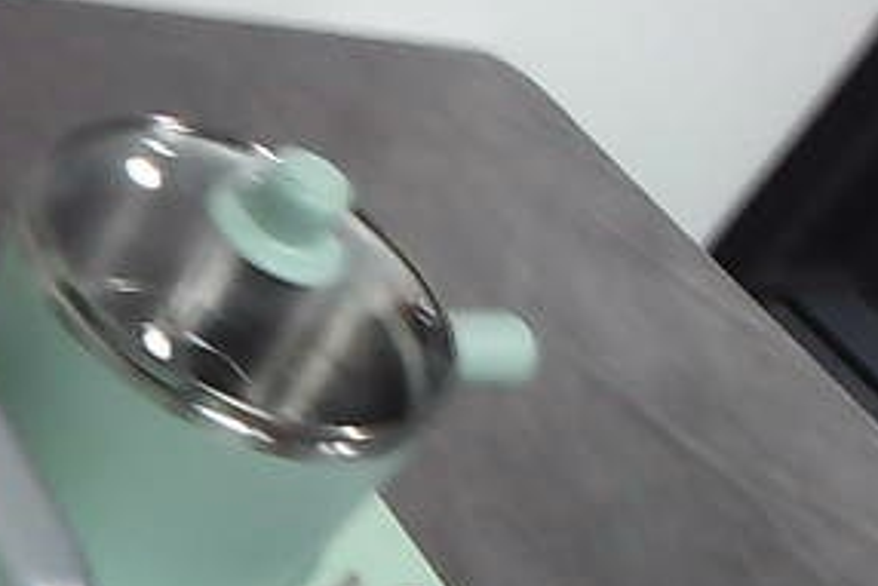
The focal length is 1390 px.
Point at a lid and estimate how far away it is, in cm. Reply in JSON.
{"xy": [210, 259], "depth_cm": 46.7}
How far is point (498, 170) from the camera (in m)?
1.015
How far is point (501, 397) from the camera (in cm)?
78.1
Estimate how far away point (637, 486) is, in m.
0.778
